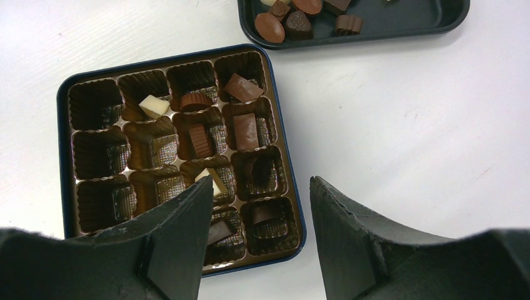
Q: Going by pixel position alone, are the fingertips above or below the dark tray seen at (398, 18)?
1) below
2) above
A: 1
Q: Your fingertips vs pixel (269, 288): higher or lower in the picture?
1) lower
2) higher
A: 2
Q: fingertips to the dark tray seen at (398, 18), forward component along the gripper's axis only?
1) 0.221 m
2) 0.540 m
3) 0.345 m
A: 1
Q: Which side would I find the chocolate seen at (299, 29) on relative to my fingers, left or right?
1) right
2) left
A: 1
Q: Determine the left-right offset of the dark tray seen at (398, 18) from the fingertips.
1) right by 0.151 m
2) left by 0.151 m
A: 1
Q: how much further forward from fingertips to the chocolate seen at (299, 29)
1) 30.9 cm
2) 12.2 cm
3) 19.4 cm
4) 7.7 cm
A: 3
